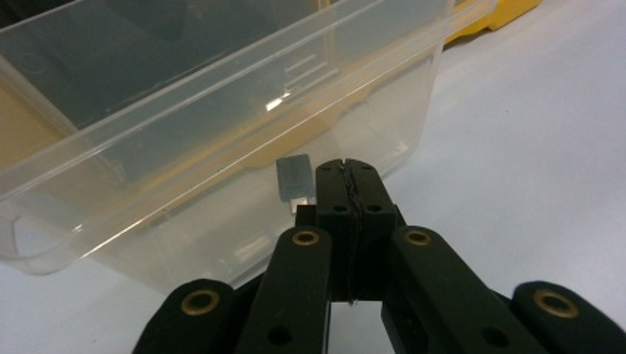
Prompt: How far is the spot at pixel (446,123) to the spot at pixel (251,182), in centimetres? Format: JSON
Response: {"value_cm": 11.2}

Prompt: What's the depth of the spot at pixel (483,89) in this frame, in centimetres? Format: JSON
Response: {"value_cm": 19.1}

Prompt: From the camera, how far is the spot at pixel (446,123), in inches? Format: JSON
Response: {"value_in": 7.1}

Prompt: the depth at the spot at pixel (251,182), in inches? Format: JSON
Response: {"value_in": 6.7}

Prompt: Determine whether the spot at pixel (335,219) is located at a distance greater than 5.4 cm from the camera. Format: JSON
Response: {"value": true}

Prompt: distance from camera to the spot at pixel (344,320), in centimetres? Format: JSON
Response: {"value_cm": 12.7}

